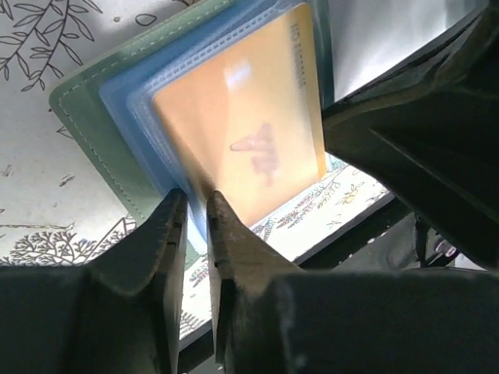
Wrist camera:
Question: Left or right of the claw is the card at 239,126?
Answer: Right.

Question: How far does the TCP still need to travel forward to reach the level of the card at 239,126?
Answer: Approx. 1.1 centimetres.

